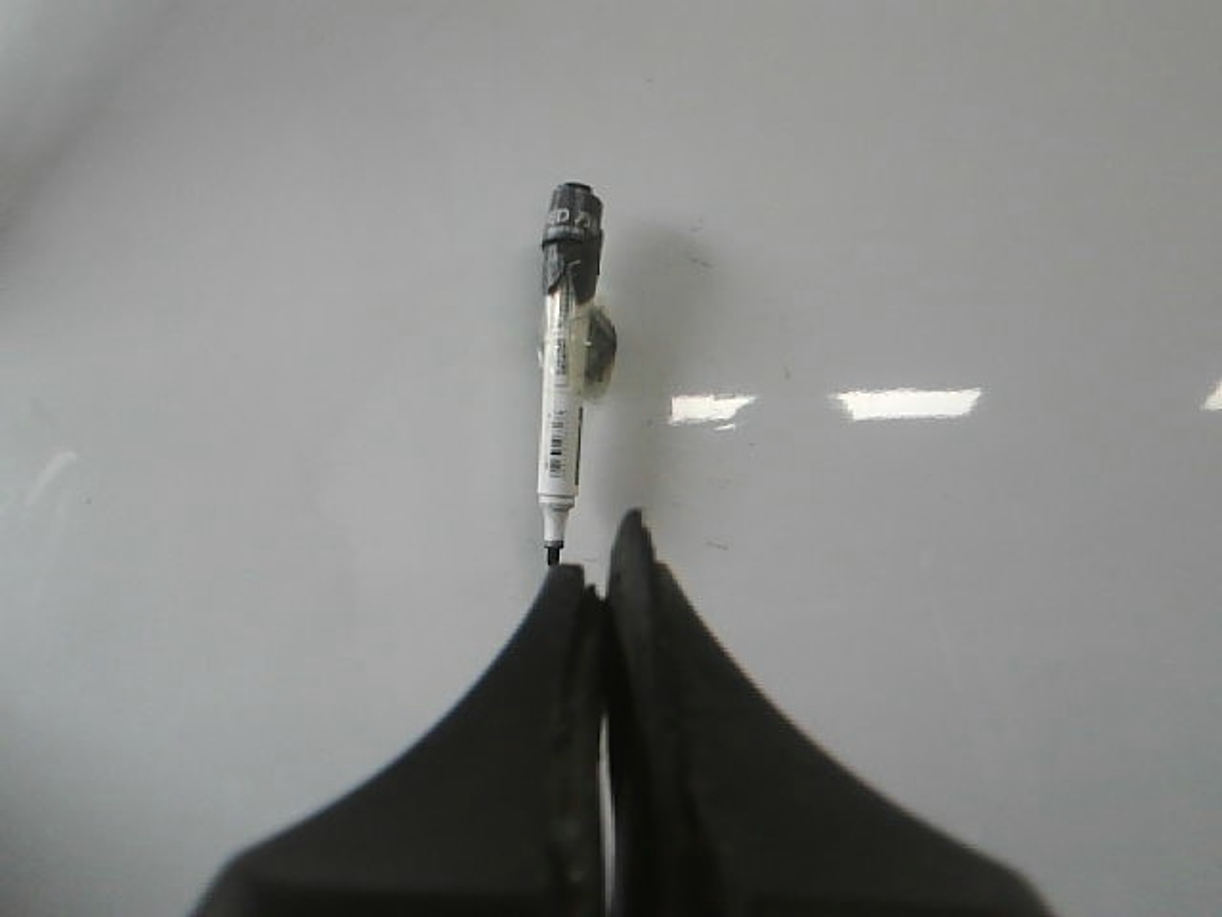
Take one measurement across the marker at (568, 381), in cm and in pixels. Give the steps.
True size ≈ 12.8 cm
Opposite edges: (565, 543), (573, 184)
Apparent size = √((573 - 565)² + (543 - 184)²) = 359 px
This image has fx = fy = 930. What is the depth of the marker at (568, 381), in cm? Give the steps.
Depth = focal length × true size / apparent size = 930 × 12.8 / 359 = 33.2 cm
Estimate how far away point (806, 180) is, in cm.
36.4
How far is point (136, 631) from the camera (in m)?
0.351
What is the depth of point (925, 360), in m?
0.357
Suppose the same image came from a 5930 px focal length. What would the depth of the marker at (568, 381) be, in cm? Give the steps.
Depth = focal length × true size / apparent size = 5930 × 12.8 / 359 = 211.4 cm
